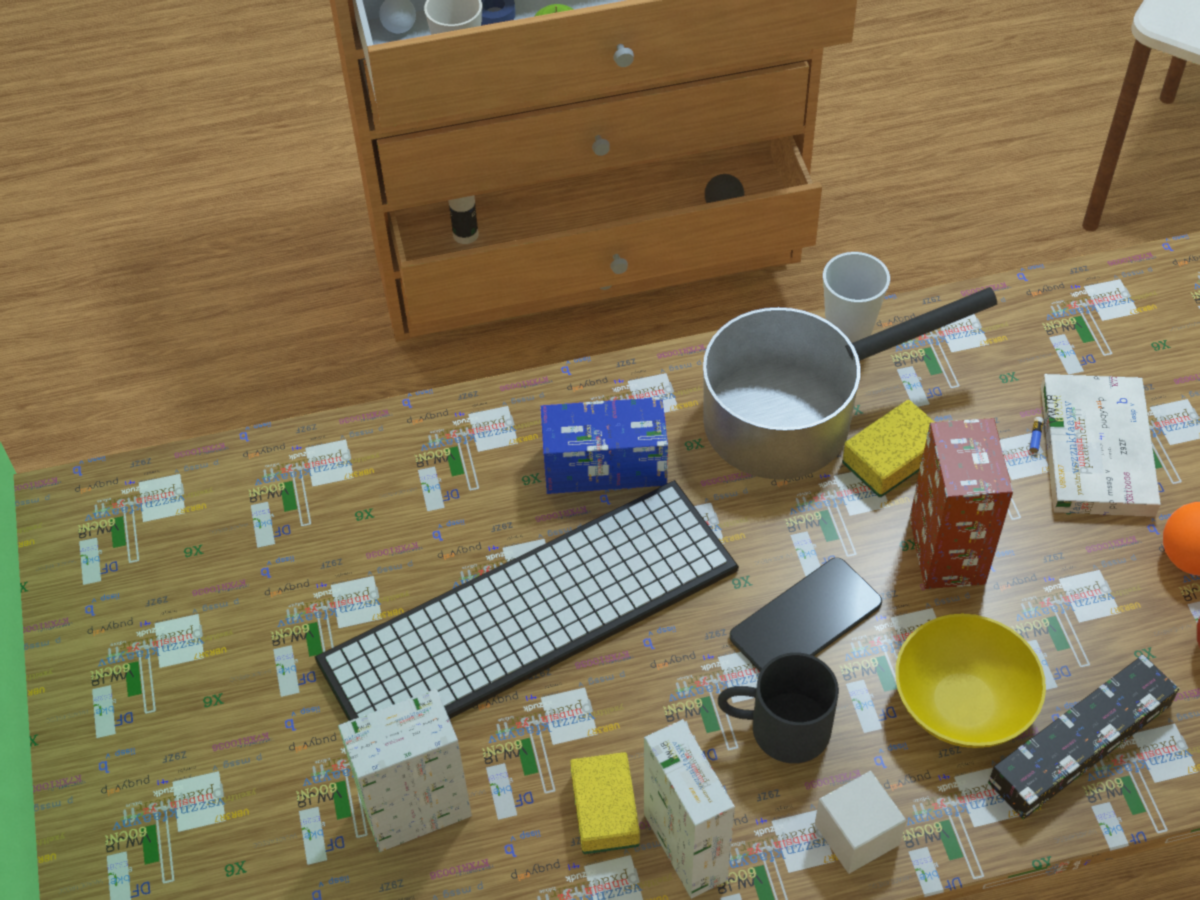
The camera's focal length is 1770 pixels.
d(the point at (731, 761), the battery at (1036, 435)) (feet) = 1.7
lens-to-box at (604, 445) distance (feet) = 6.2
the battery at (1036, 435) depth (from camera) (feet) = 6.5
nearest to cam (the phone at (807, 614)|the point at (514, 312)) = phone at (807, 614)
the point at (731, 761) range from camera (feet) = 5.8
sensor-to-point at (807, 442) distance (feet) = 6.2
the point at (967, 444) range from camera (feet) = 5.8
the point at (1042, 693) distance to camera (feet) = 5.7
